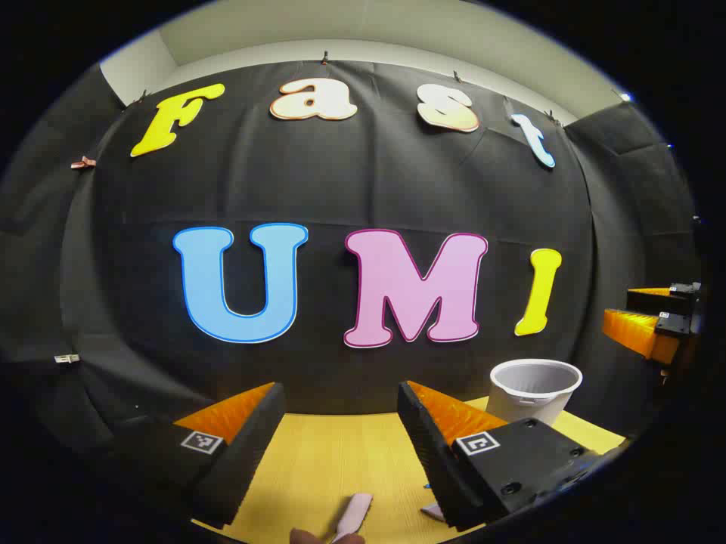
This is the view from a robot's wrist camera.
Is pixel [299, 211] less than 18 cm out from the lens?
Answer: No
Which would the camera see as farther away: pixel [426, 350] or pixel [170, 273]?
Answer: Pixel [426, 350]
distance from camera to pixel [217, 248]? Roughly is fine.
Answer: About 39 cm
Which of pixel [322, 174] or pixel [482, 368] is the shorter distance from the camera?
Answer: Pixel [322, 174]
